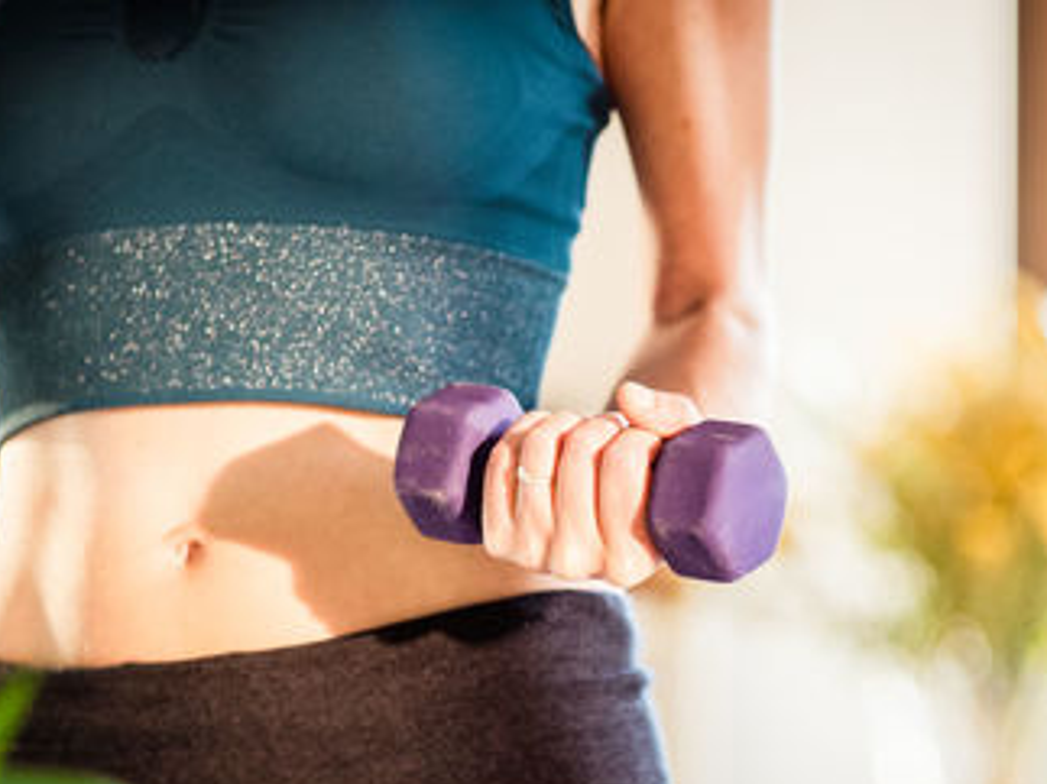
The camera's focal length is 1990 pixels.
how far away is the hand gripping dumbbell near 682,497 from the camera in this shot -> approx. 85.0 centimeters
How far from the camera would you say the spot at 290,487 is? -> approx. 106.4 centimeters
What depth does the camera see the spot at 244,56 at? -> approx. 106.8 centimeters
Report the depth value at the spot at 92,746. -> approx. 103.4 centimeters
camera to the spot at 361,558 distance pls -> approx. 105.5 centimeters
